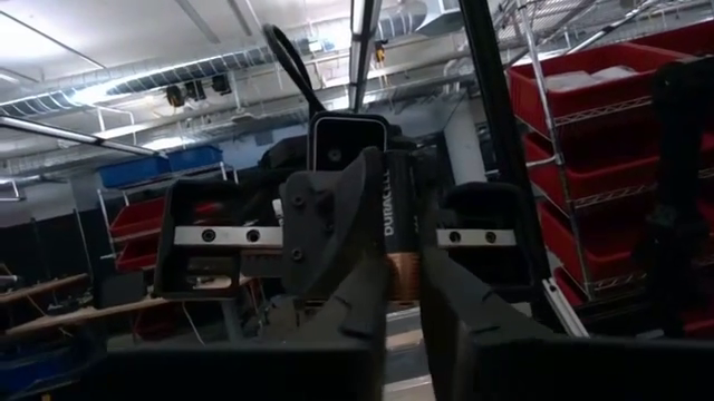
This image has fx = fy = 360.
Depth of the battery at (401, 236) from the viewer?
4.0 inches.
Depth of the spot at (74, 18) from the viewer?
121.6 inches.
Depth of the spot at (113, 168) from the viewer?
134.7 inches.
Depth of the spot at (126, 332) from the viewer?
127.2 inches.
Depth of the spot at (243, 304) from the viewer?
116.9 inches.
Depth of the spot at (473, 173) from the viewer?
200.0 inches.
